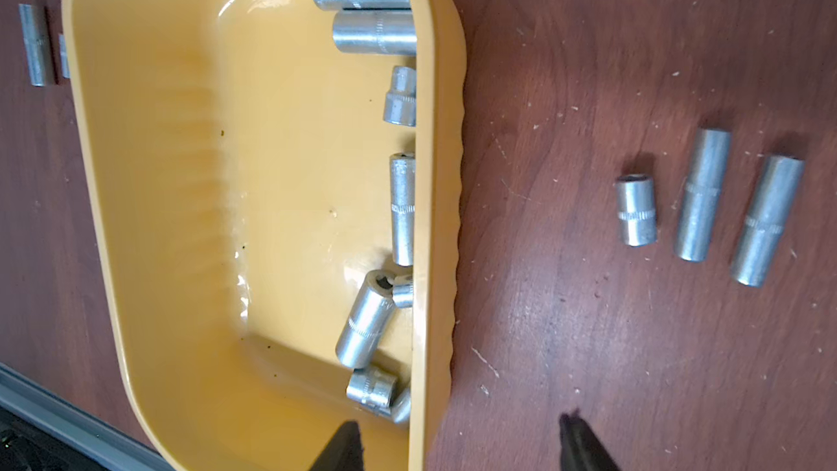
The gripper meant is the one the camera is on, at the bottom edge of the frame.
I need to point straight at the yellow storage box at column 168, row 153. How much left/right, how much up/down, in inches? 6.0 inches to the left and 0.4 inches up in the tool frame.
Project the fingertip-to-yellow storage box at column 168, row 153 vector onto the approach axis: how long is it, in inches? Still 5.5 inches.
